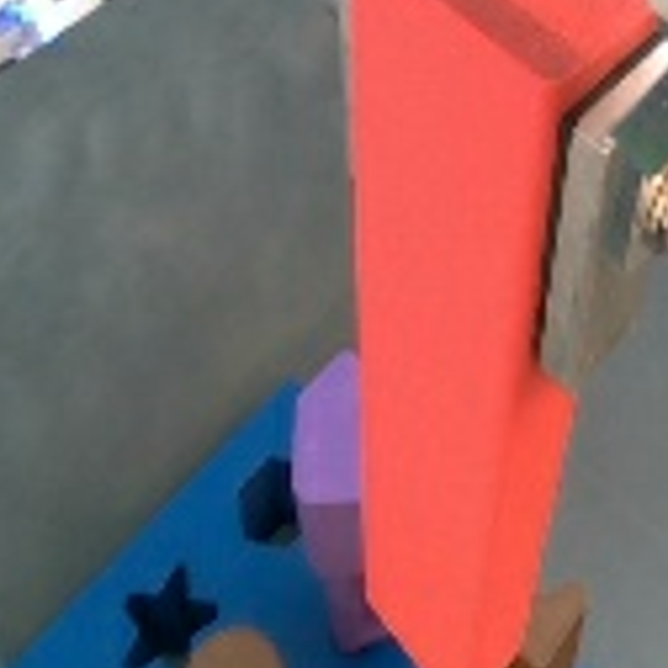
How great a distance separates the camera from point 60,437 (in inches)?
17.30

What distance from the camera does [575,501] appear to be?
1.510ft

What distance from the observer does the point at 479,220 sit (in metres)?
0.128

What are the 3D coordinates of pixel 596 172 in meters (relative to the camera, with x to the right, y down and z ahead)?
(0.035, -0.016, 0.108)

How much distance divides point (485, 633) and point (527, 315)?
0.274ft

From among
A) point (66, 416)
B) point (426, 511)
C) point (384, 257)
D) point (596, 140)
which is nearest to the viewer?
point (596, 140)

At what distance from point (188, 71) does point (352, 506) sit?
0.823ft

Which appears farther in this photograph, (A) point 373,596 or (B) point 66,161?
(B) point 66,161

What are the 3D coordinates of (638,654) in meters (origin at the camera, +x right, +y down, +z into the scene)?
(0.158, 0.125, 0.410)

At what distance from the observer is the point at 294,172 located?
503 mm

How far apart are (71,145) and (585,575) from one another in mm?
319

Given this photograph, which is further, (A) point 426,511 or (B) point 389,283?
(A) point 426,511

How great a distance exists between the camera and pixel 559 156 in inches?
4.54

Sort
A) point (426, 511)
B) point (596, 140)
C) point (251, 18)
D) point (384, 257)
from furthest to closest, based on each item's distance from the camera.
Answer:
point (251, 18), point (426, 511), point (384, 257), point (596, 140)

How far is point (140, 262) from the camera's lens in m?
0.461

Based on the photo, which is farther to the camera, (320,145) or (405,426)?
(320,145)

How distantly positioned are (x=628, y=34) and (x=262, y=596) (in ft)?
1.052

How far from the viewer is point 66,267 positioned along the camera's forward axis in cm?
44.4

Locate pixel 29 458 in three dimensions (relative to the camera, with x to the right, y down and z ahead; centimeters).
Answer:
(-15.1, 4.7, 43.2)

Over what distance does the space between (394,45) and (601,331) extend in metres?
0.047

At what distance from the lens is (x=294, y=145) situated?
0.504 meters

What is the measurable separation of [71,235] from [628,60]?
375 mm

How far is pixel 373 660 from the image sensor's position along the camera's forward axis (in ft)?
1.228
